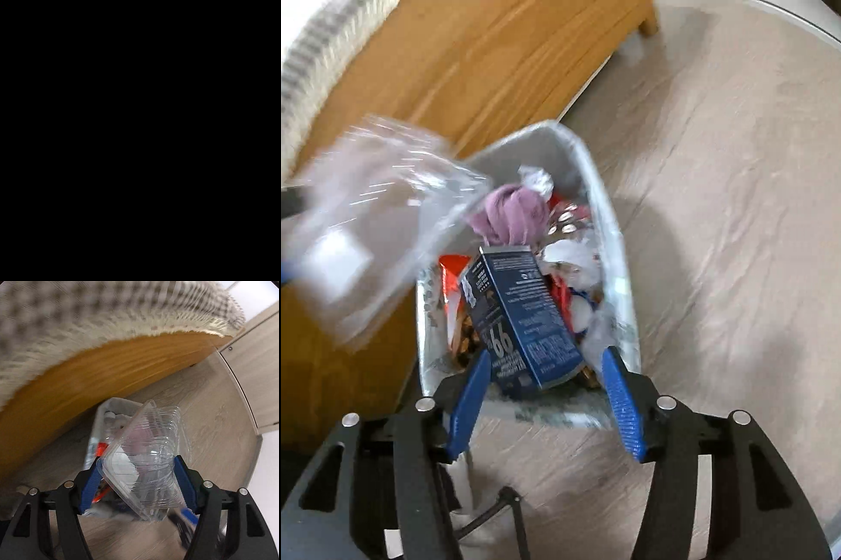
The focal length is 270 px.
the spot at pixel (486, 498) z distance from camera (centimetres): 40.6
depth reading for the spot at pixel (482, 471) (centimetres): 42.4
d(the spot at pixel (547, 473), the spot at pixel (486, 498)) (centimetres): 18.8
greater camera distance (the spot at pixel (448, 326), the spot at pixel (704, 118)): spot at pixel (704, 118)
the spot at pixel (482, 471) to the spot at pixel (360, 410) straight line (centimetres): 28.2
